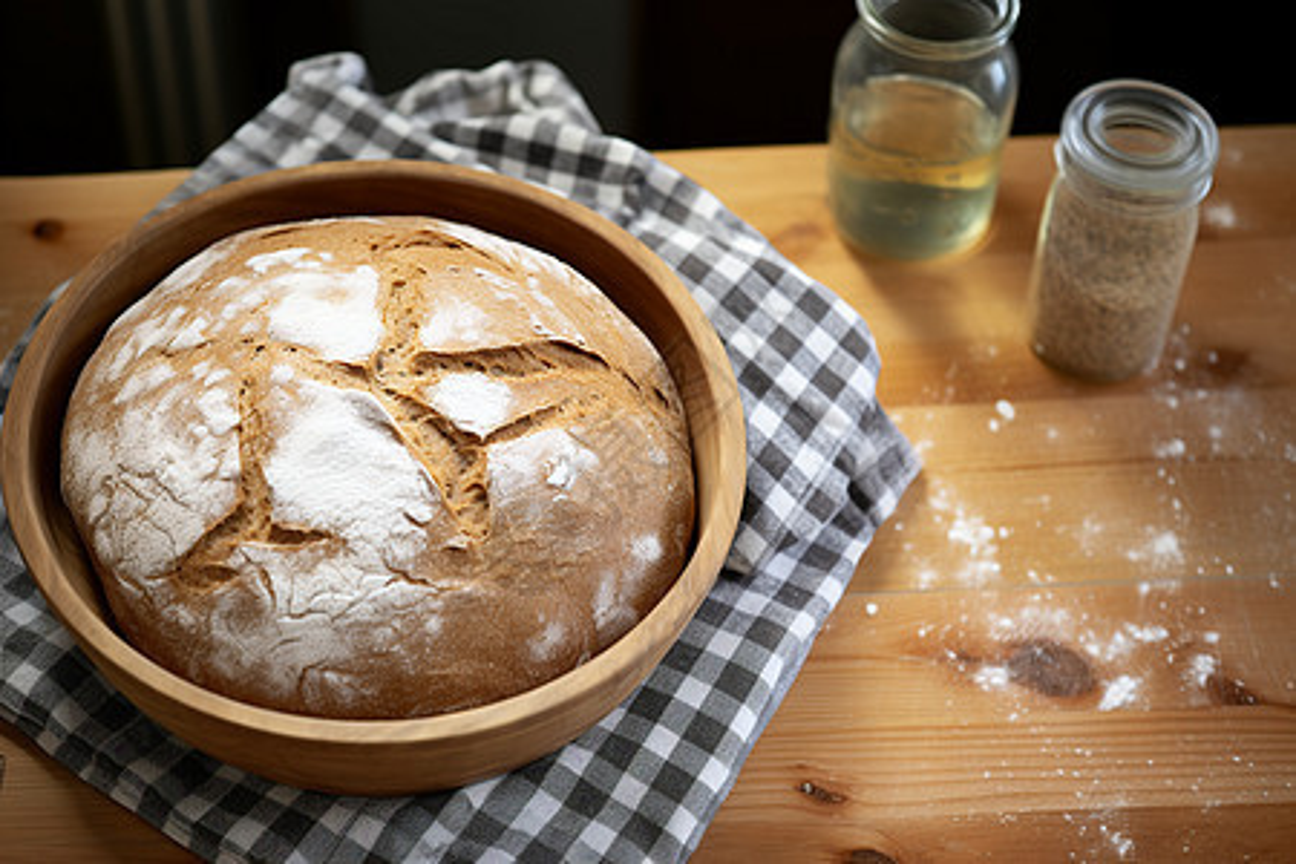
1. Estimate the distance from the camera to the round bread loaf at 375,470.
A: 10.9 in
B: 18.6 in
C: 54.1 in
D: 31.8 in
D
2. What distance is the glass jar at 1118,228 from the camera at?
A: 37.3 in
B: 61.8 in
A
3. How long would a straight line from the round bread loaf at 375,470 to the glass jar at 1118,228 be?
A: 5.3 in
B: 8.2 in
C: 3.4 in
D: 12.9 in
D
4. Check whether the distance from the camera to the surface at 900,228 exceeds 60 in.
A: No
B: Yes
A
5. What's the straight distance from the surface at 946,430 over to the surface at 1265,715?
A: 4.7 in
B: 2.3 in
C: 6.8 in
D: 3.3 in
C
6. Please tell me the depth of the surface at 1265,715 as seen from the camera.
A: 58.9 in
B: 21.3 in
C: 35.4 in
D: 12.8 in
C
